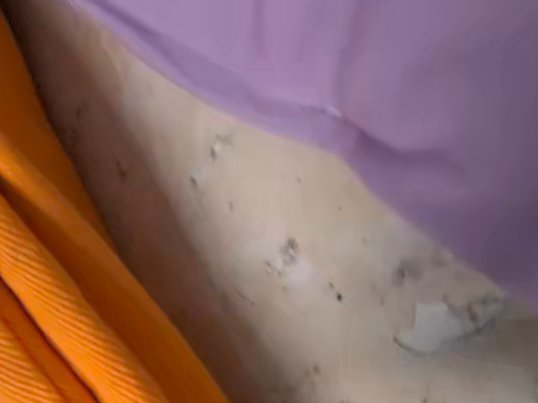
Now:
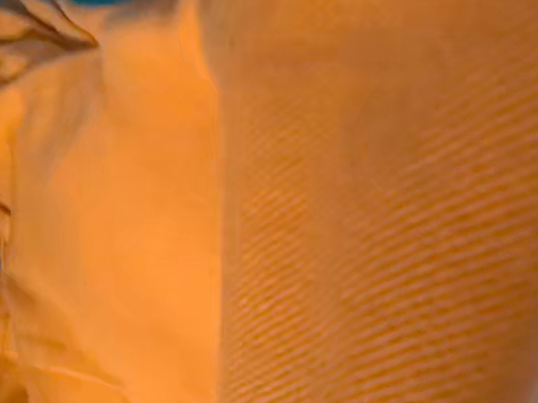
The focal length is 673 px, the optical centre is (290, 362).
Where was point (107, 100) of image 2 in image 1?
out of view
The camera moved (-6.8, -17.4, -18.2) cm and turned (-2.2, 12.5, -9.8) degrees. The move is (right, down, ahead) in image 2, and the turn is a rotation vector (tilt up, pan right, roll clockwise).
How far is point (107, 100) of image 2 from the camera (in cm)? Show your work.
Same point in image 1: out of view, so can't triangulate
Depth by eye ≈ 22.9 cm
